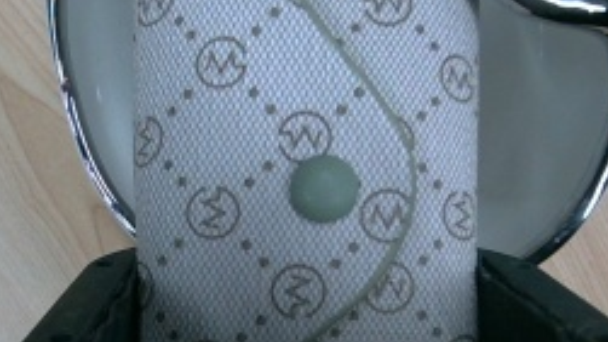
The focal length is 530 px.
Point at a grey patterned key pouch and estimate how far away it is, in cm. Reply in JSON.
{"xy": [306, 120], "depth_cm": 7.4}
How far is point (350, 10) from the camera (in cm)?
7.6
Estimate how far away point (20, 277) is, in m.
0.20
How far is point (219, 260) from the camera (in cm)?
7.4
